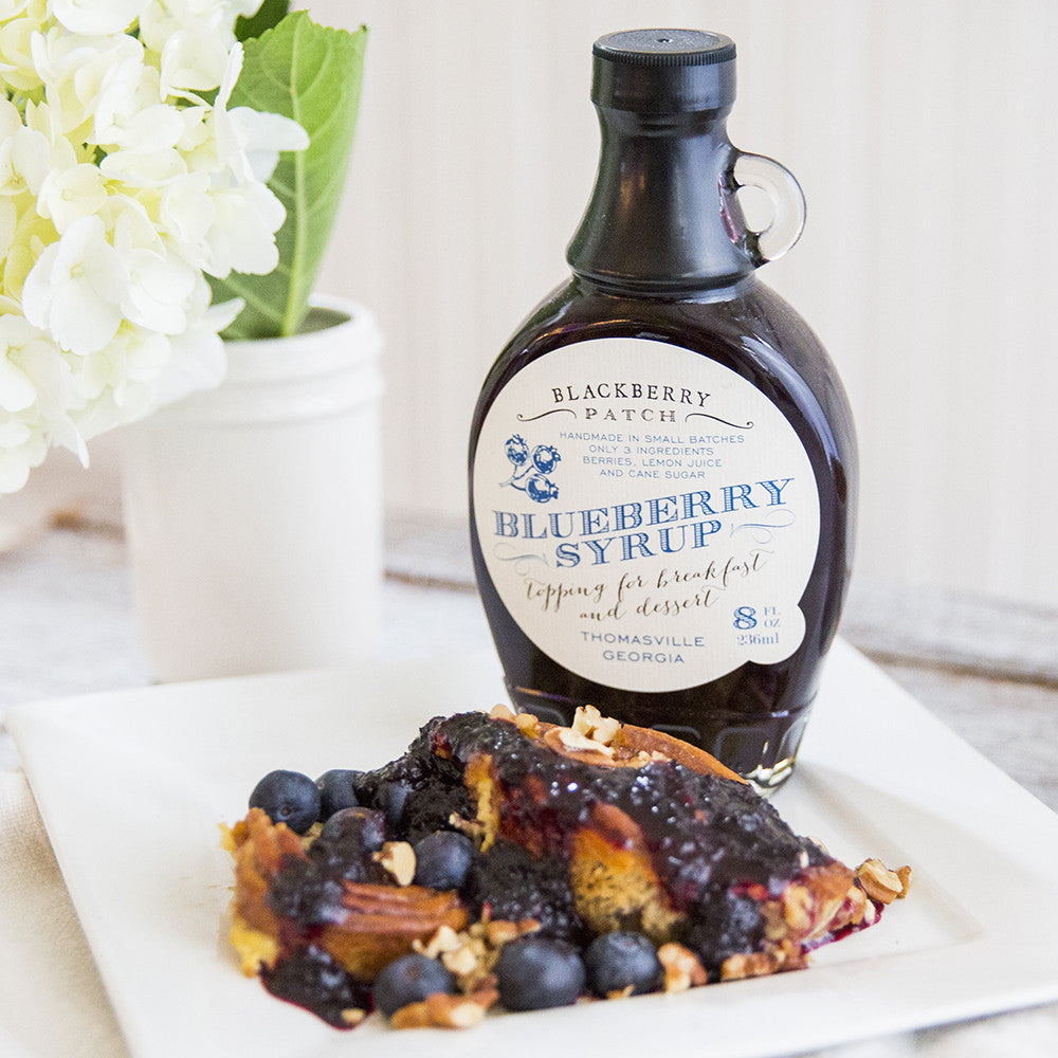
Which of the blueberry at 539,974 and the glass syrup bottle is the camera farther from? The glass syrup bottle
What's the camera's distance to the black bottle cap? 19.1 inches
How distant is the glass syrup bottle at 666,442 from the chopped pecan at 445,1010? 5.9 inches
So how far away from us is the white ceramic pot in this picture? 24.3 inches
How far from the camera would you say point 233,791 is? 20.5 inches
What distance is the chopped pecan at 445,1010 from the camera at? 16.5 inches
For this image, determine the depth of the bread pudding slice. 17.7 inches
